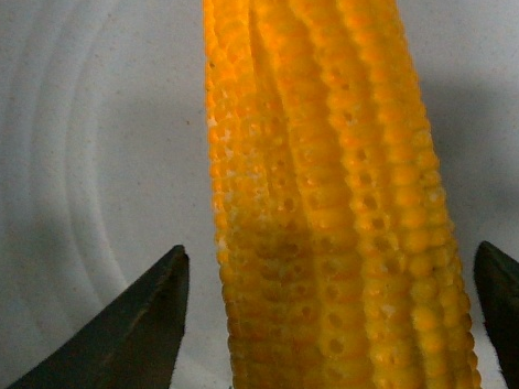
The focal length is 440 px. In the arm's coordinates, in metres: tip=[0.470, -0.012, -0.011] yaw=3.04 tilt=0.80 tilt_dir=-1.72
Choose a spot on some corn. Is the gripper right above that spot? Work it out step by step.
Corn: at (347, 303)
Going straight down, the gripper lands at: (330, 255)
Error right in the picture ≈ 0.001 m
Error up in the picture ≈ -0.009 m
Picture right, in the arm's axes = (cos(yaw), sin(yaw)) = (cos(3.04), sin(3.04)) = (-0.995, 0.101)
Picture up, in the arm's axes = (-sin(yaw), cos(yaw)) = (-0.101, -0.995)
Move = error right × picture right + error up × picture up = 0.001 × (-0.995, 0.101) + (-0.009) × (-0.101, -0.995) = (0.000, 0.009) m
Target = tip + move = (0.470, -0.012) + (0.000, 0.009) = (0.470, -0.003) m
Distance to move = √(0.000² + 0.009²) = 0.009 m
Lined up (within 0.02 m)? 0.009 < 0.02, so yes
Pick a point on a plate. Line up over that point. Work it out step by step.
Plate: at (76, 180)
Going straight down, the gripper lands at: (330, 255)
Error right in the picture ≈ -0.068 m
Error up in the picture ≈ 0.021 m
Picture right, in the arm's axes = (cos(yaw), sin(yaw)) = (cos(3.04), sin(3.04)) = (-0.995, 0.101)
Picture up, in the arm's axes = (-sin(yaw), cos(yaw)) = (-0.101, -0.995)
Move = error right × picture right + error up × picture up = -0.068 × (-0.995, 0.101) + 0.021 × (-0.101, -0.995) = (0.066, -0.028) m
Target = tip + move = (0.470, -0.012) + (0.066, -0.028) = (0.536, -0.040) m
Distance to move = √(0.066² + (-0.028)²) = 0.072 m
Lined up before moving (within 0.02 m)? 0.072 ≥ 0.02, so no
